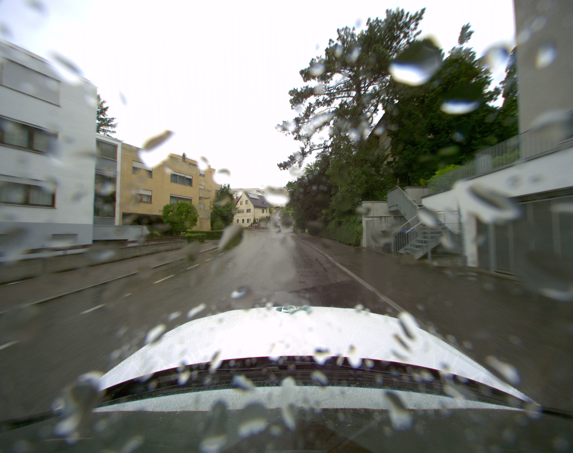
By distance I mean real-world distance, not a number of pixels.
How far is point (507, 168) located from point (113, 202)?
27.0 m

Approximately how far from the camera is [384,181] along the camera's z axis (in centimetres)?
1477

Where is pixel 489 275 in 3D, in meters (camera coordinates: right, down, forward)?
(6.08, 1.50, 6.56)

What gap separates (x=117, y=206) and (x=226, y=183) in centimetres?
2283

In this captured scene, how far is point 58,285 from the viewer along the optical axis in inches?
219

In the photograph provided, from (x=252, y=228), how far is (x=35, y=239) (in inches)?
2169

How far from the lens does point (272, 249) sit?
14.1m

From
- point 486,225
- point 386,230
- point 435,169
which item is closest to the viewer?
point 486,225

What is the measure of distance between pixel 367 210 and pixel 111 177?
23.9m

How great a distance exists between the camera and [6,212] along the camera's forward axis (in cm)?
1012

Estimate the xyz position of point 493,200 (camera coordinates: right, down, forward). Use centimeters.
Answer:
(666, -81, 703)

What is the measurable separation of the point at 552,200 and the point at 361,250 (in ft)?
28.0

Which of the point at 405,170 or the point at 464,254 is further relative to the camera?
the point at 405,170

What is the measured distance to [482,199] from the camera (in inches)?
286

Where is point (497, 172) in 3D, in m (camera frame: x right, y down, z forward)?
(6.48, -1.63, 6.73)

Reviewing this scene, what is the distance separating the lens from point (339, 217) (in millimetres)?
18157

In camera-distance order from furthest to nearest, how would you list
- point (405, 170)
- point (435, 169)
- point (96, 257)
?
point (405, 170), point (435, 169), point (96, 257)

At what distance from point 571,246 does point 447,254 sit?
313 centimetres

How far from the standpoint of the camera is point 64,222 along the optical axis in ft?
38.8

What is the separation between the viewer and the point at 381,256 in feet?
31.7

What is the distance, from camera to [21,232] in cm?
1050

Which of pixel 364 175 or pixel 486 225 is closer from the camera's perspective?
pixel 486 225

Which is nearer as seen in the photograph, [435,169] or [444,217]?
[444,217]
